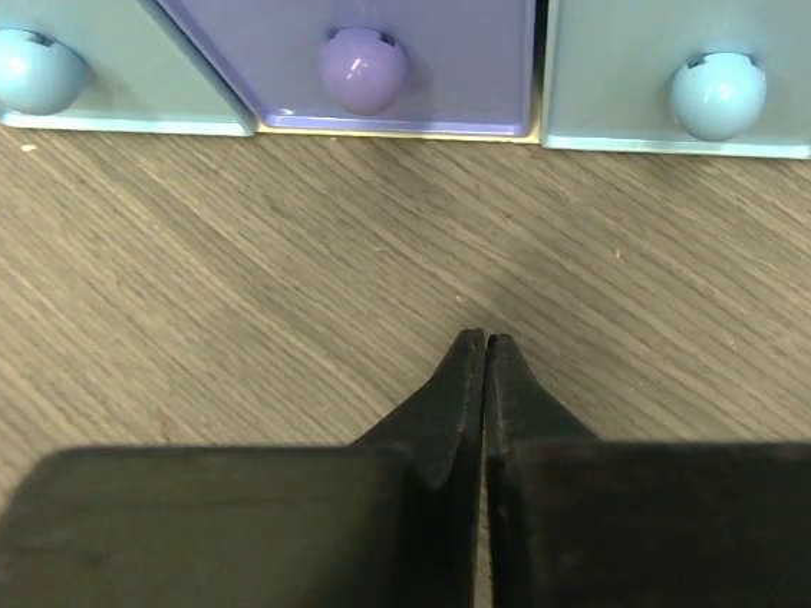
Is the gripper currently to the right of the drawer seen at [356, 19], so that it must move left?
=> Yes.
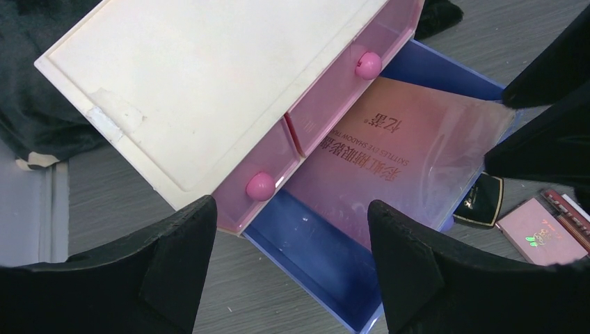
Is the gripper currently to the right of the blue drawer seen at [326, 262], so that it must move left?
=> No.
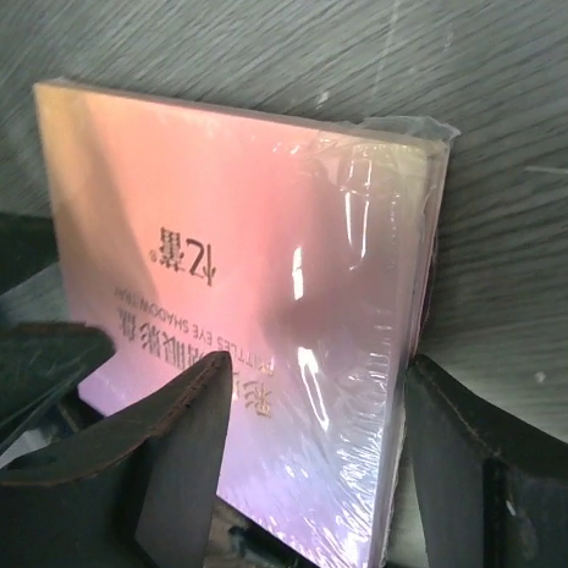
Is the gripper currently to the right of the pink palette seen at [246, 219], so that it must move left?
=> Yes.
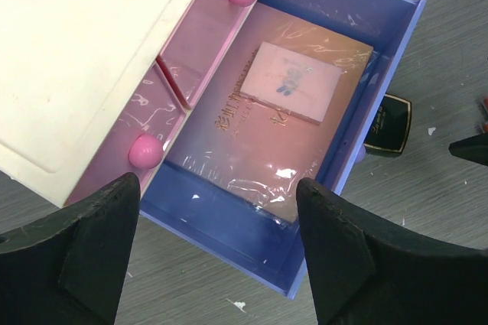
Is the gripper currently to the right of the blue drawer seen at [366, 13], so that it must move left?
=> No.
